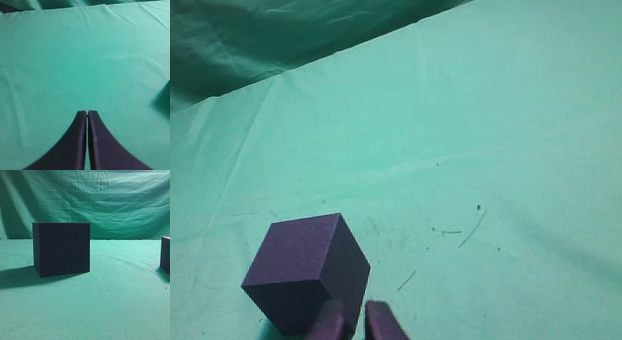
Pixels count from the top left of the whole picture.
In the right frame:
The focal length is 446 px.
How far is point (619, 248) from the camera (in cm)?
24.8
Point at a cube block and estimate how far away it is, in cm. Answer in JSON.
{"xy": [306, 268], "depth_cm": 25.8}
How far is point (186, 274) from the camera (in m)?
0.401
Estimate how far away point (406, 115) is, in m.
0.446
